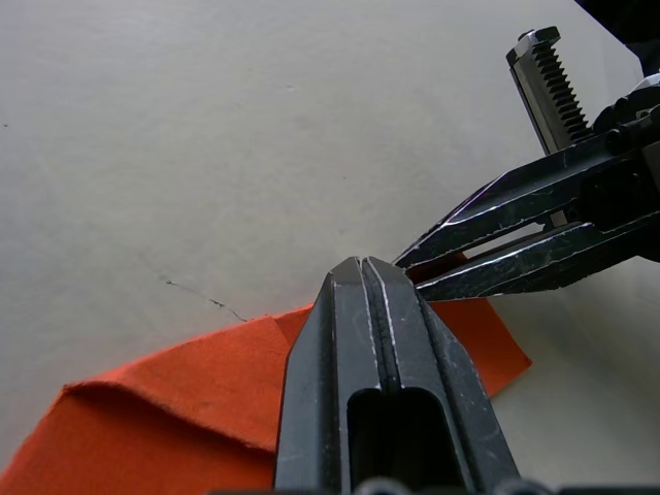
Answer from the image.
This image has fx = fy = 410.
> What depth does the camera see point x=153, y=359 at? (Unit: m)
around 0.089 metres
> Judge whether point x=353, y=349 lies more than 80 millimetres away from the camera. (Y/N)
N
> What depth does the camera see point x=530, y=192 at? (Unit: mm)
around 111 millimetres
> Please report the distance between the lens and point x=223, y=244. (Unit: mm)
around 115 millimetres
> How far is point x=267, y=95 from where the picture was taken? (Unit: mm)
around 149 millimetres
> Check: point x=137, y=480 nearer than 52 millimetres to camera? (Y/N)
N
